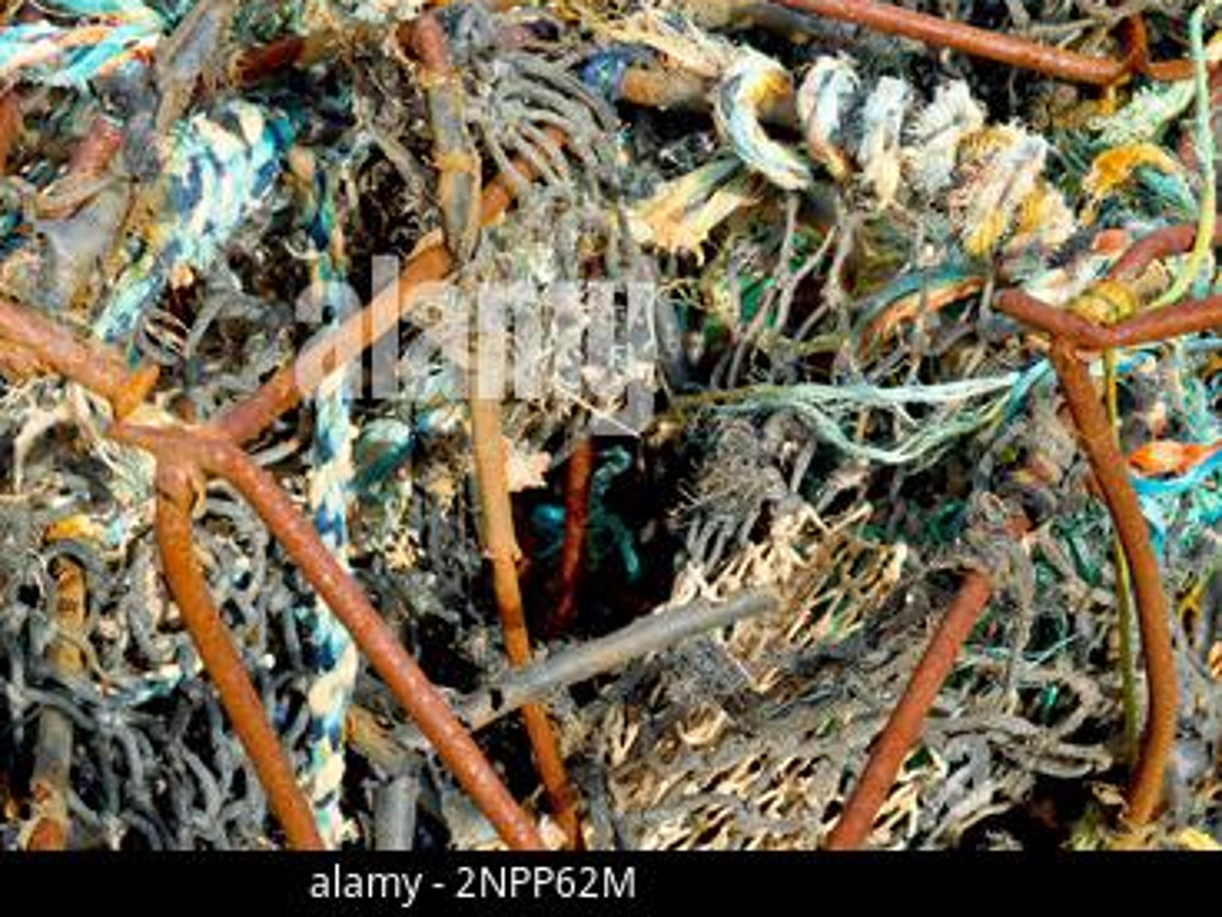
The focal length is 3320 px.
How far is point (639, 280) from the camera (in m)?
1.266
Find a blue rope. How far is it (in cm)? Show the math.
Location: (330, 533)
Endpoints: (323, 181), (330, 838)
Size in pixels = sqrt((330 - 323)**2 + (838 - 181)**2) = 657 px
Physical size ~ 25.2 cm
Distance = focal length * physical size / size in pixels = 3320 * 25.2 / 657 = 127.3 cm
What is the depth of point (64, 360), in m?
1.129
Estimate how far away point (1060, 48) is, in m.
1.345
